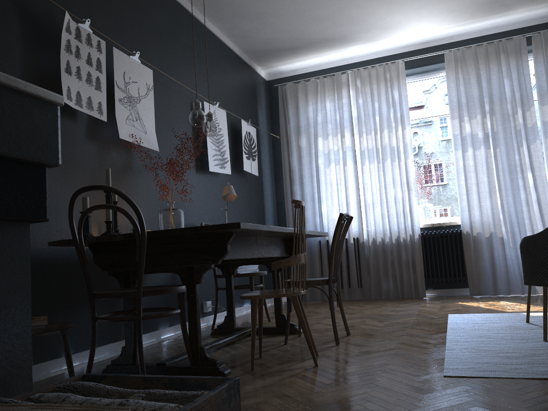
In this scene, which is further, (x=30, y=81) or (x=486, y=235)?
(x=486, y=235)

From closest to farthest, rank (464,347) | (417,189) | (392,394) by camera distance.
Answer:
(392,394)
(464,347)
(417,189)

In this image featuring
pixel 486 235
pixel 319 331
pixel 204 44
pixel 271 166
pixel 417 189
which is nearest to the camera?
pixel 319 331

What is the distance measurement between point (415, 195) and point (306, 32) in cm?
219

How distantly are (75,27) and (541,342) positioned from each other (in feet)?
10.7

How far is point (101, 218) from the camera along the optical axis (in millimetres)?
3111

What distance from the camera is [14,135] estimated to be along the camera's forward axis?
1.01m

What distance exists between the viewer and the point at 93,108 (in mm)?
3001

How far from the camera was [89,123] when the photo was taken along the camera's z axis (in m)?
3.09

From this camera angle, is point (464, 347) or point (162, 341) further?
point (162, 341)

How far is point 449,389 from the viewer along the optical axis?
1.83 metres

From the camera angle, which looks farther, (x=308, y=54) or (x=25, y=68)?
(x=308, y=54)

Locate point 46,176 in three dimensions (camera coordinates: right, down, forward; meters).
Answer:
(-0.53, -0.08, 1.11)

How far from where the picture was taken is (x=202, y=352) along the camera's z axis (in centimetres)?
235

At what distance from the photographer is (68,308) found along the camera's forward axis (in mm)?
2773

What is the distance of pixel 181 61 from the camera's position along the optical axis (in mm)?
4286

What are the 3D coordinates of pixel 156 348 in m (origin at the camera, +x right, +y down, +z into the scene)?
(-0.80, 0.92, 3.24)

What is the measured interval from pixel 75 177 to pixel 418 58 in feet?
13.8

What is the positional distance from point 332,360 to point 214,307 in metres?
2.11

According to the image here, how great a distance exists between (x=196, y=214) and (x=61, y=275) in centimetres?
166

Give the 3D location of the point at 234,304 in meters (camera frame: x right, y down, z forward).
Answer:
(-0.31, 0.70, 3.65)

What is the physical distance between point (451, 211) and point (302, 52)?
8.58 ft

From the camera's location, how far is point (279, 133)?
6.28 metres
